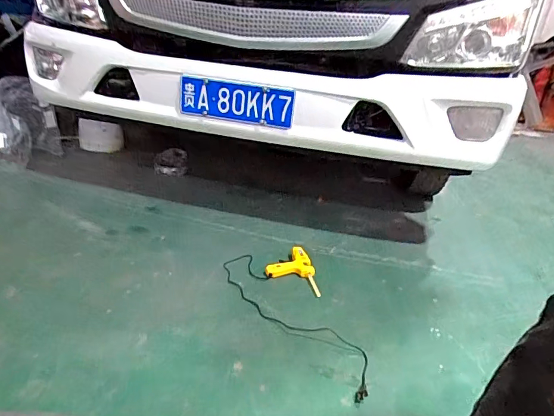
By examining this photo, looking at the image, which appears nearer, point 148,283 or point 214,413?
point 214,413

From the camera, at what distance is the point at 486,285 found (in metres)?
1.452

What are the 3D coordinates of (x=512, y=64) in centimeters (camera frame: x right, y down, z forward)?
(77.7, -47.6, 135.7)

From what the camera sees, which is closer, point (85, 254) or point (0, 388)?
point (0, 388)

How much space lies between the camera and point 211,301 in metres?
1.178

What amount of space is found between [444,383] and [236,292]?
60.0cm

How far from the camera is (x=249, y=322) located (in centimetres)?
109.2

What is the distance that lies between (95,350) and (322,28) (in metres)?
1.131

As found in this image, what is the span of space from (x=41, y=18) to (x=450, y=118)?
5.525 ft

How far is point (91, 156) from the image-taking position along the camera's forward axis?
241.9 centimetres

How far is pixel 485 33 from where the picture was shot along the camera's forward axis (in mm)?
1295

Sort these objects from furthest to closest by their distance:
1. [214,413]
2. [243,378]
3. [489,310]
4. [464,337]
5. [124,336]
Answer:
[489,310] > [464,337] > [124,336] > [243,378] > [214,413]

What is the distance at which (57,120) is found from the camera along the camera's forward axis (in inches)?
90.30

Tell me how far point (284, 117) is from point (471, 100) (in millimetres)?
617

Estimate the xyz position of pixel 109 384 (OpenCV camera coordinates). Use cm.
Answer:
(-35.0, 36.9, 85.7)

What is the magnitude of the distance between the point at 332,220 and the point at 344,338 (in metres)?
0.911

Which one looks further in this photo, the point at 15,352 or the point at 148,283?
the point at 148,283

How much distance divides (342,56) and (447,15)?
33.7cm

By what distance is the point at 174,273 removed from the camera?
131.2cm

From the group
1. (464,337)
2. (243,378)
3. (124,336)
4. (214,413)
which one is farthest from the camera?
(464,337)

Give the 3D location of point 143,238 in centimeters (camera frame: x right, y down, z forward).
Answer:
(-47.6, 10.7, 146.0)

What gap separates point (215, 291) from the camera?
48.72 inches

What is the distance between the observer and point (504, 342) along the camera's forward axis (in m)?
1.116
